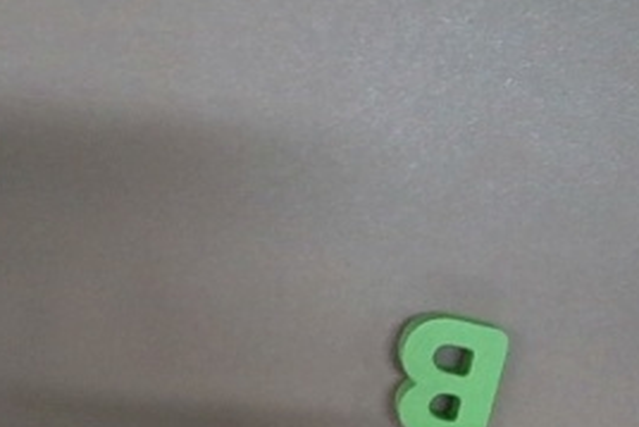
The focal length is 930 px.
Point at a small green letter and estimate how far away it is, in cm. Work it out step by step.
Pixel: (451, 359)
Endpoints: (401, 369), (496, 393)
Span in pixels = sqrt((496 - 401)^2 + (393 - 369)^2) = 98 px
Actual span ≈ 2.4 cm
Distance = focal length * actual span / span in pixels = 930 * 2.4 / 98 = 22.8 cm
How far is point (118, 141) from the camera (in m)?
0.218
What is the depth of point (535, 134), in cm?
22.3
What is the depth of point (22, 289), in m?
0.220
